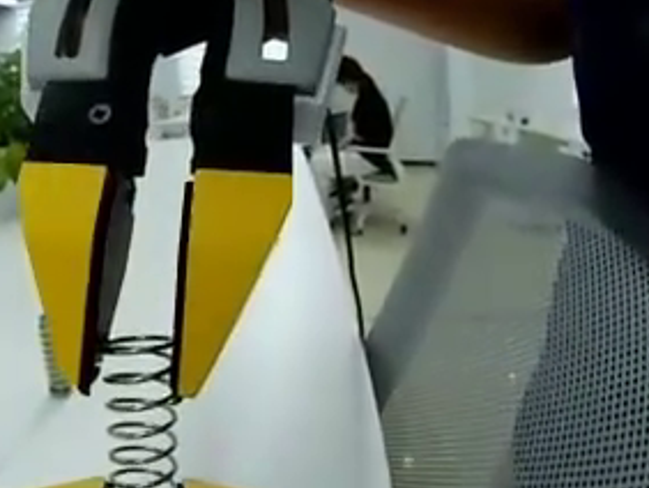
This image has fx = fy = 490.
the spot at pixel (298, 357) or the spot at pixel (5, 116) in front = spot at pixel (298, 357)
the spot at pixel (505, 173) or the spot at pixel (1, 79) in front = spot at pixel (505, 173)
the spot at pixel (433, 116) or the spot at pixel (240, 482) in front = spot at pixel (240, 482)
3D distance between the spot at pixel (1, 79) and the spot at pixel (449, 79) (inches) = 195.5
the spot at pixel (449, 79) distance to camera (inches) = 195.6
